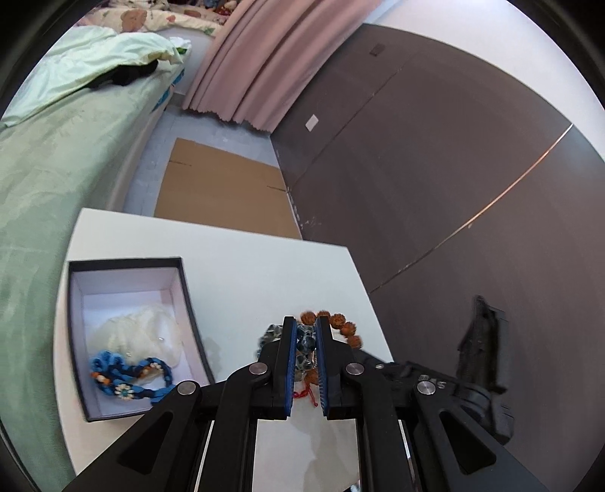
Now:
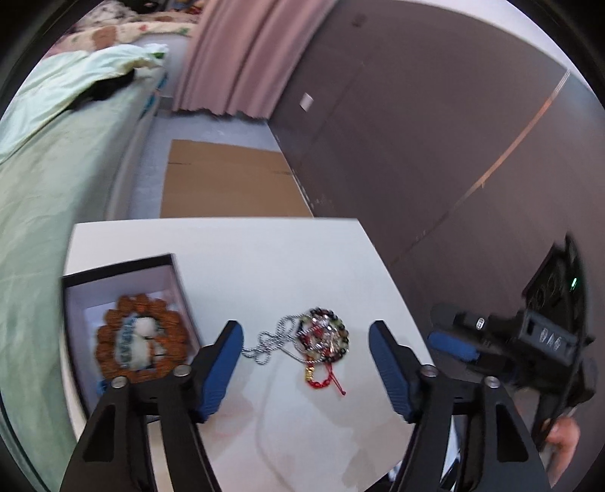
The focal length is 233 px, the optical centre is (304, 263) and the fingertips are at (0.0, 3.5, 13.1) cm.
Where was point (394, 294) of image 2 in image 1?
[372, 320]
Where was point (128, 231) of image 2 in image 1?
[134, 226]
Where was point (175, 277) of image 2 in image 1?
[181, 281]
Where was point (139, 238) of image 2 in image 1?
[144, 236]
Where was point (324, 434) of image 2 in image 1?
[287, 439]
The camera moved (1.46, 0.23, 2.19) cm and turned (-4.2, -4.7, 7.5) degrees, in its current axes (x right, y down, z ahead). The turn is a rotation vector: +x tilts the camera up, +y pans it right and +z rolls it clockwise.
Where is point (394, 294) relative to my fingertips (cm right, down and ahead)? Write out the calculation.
Same point in image 1: (372, 320)
Lens distortion: small
Without the rotation = (372, 320) rotated by (4.2, 4.7, -7.5) degrees = (398, 293)
Parallax in x = 398 − 394 = 4 px, too small to triangulate
Estimated depth ≈ 34.5 cm
Right of the camera ≈ 14.1 cm
Down from the camera ≈ 4.8 cm
From the fingertips = (right, down, depth) − fingertips = (14.1, 4.8, 34.5) − (0.0, 3.5, 13.1) = (14.1, 1.3, 21.4) cm
Would the fingertips close on that exact spot? no
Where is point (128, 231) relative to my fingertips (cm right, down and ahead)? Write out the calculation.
Same point in image 1: (134, 226)
Lens distortion: too large to triangulate
Estimated depth ≈ 20.7 cm
Right of the camera ≈ -19.9 cm
Down from the camera ≈ -3.7 cm
From the fingertips = (right, down, depth) − fingertips = (-19.9, -3.7, 20.7) − (0.0, 3.5, 13.1) = (-19.9, -7.2, 7.6) cm
Would the fingertips close on that exact spot? no
